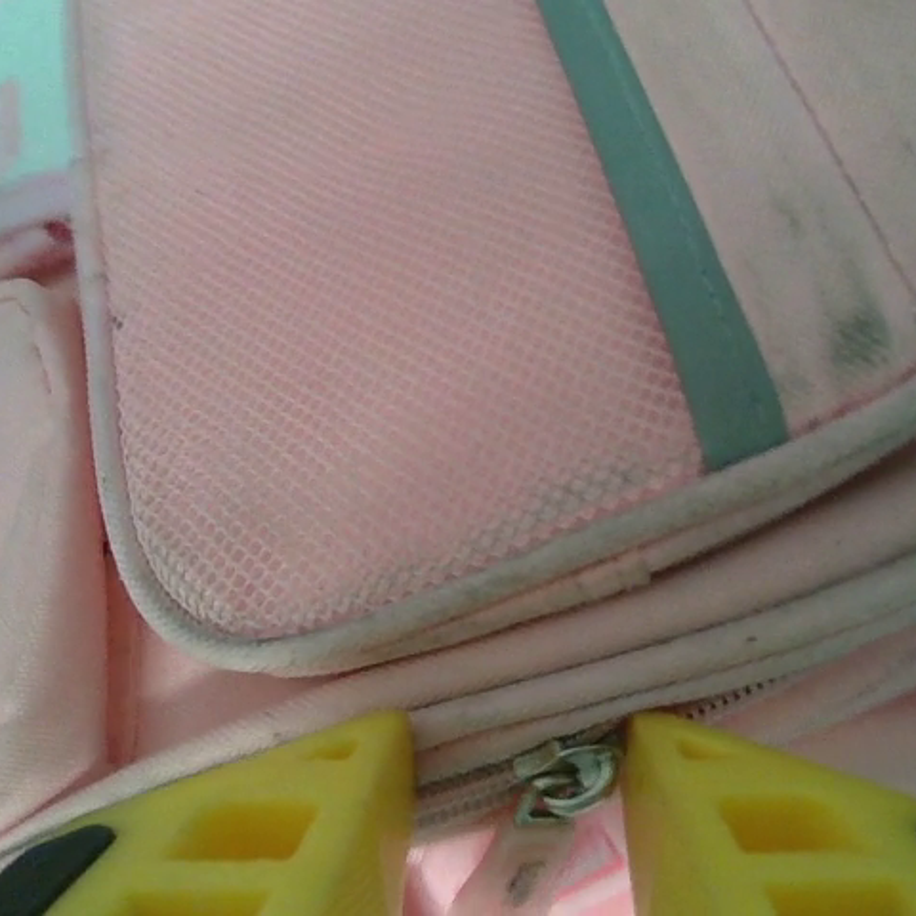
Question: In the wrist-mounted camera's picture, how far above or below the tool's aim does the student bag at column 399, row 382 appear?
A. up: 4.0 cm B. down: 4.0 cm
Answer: A. up: 4.0 cm

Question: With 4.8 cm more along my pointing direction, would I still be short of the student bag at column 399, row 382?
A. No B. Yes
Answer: A. No

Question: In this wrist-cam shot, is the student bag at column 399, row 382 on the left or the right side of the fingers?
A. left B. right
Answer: A. left

